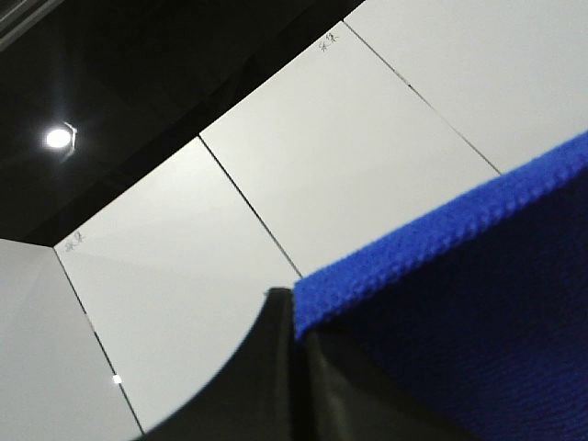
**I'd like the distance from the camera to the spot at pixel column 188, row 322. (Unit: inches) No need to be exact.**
~35 in

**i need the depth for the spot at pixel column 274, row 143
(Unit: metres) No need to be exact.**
~0.93 m

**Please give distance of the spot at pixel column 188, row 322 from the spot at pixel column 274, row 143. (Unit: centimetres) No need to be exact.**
~39 cm

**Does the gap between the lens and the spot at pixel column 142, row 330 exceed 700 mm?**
Yep

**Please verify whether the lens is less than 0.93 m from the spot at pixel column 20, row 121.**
Nope

